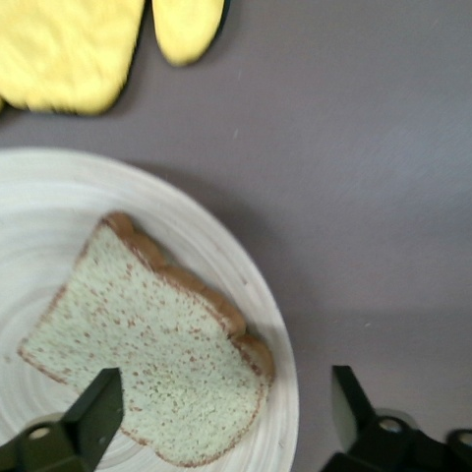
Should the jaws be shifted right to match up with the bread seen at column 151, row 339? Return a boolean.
false

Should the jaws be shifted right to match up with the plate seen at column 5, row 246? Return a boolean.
false

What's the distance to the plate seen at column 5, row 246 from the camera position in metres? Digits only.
0.241

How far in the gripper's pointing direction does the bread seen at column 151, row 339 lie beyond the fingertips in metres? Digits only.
0.066

